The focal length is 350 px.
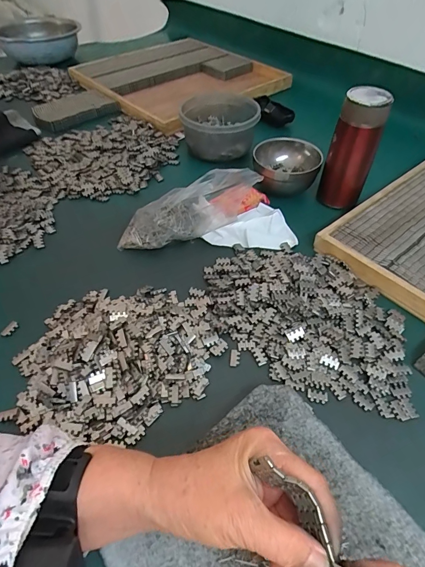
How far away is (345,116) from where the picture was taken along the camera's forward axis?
1.562 ft

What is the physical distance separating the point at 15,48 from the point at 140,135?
0.713m

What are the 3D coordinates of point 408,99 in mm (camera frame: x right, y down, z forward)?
(456, -428, 815)

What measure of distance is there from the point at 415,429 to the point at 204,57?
1.011 meters

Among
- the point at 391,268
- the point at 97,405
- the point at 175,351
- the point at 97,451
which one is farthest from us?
the point at 391,268

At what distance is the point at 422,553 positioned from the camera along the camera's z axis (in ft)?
0.868

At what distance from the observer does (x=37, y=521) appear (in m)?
0.227

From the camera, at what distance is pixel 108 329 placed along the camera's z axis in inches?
14.64

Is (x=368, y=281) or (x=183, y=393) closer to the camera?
(x=183, y=393)

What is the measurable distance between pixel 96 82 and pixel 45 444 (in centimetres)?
93.8

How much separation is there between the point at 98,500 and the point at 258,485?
10.6 centimetres

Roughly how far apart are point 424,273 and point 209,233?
28.5 cm

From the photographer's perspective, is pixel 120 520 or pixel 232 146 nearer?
pixel 120 520

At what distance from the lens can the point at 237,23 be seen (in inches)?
43.67

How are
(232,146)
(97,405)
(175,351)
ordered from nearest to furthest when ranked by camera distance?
(97,405)
(175,351)
(232,146)

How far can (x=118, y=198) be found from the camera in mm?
593

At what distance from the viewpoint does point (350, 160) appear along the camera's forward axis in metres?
0.510

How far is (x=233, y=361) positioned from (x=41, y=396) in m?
0.195

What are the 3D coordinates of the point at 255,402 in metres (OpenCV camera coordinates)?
(0.041, 0.114, 0.337)

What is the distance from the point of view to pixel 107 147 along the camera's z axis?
0.689 m

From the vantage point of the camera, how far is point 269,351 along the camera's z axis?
1.253ft

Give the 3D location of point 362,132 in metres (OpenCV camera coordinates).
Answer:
(0.203, -0.205, 0.477)

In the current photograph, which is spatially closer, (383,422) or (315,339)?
(383,422)
